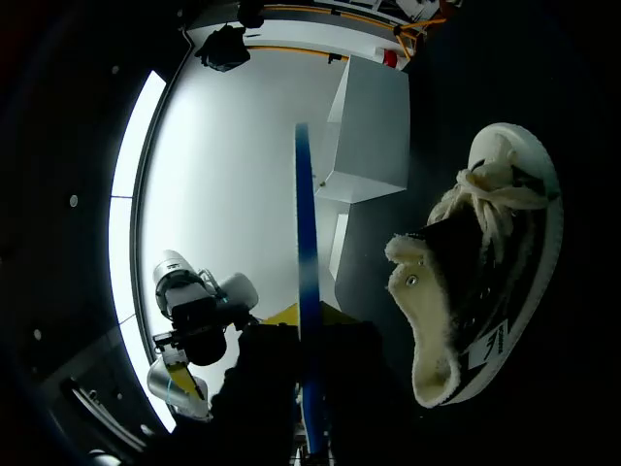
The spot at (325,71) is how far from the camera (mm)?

1428 mm

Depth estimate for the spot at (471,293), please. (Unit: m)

0.079 m

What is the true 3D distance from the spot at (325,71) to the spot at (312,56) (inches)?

8.8 in

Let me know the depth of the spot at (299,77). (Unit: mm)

1434 mm

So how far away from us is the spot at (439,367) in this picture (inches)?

5.2 in

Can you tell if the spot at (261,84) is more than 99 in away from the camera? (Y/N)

N

